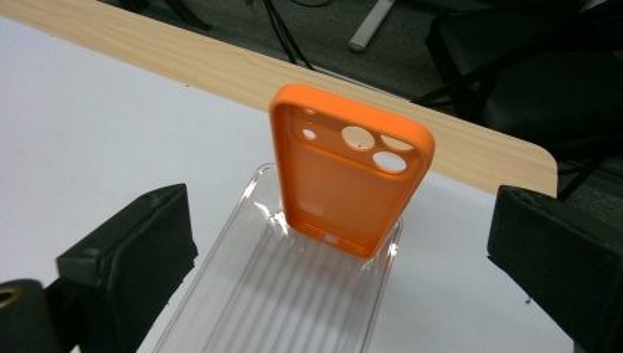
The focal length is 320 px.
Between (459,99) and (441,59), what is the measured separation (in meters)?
0.15

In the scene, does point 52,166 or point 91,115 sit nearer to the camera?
point 52,166

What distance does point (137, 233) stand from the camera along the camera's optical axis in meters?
0.06

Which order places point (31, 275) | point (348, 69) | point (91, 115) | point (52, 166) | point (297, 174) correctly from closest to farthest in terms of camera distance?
point (297, 174), point (31, 275), point (52, 166), point (91, 115), point (348, 69)

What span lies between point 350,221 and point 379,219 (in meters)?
0.03

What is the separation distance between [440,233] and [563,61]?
26.58 inches

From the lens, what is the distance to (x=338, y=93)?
1.245 ft

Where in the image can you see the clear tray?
[294, 309]

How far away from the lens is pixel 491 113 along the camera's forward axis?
0.62 metres

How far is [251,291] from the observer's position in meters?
0.24

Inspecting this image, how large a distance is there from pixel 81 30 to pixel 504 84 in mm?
740

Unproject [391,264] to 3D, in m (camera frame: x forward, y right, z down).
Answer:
(0.253, 0.064, 0.070)

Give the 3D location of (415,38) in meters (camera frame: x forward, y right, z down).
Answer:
(1.391, 0.456, -0.599)

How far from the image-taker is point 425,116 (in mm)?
364

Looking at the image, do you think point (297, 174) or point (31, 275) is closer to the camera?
point (297, 174)

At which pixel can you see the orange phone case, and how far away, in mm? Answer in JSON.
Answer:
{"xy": [351, 169], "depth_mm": 174}

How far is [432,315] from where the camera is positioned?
0.784 feet

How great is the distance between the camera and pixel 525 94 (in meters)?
0.64

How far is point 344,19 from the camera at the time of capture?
144.5 centimetres
